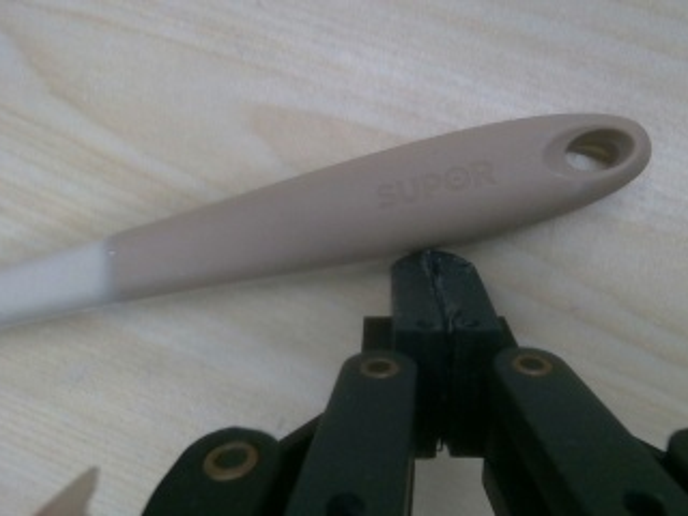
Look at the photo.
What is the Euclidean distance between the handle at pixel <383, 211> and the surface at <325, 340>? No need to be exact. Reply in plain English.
Estimated: 4cm.

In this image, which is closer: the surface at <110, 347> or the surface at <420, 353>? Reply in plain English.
That would be the surface at <420, 353>.

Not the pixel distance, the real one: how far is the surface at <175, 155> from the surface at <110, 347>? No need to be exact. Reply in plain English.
About 6cm, straight-line.

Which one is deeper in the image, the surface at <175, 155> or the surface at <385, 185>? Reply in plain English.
It would be the surface at <175, 155>.

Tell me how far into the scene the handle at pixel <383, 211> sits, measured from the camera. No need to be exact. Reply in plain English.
The camera is 9cm from the handle at pixel <383, 211>.

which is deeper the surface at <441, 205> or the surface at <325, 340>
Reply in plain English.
The surface at <325, 340> sits farther back.

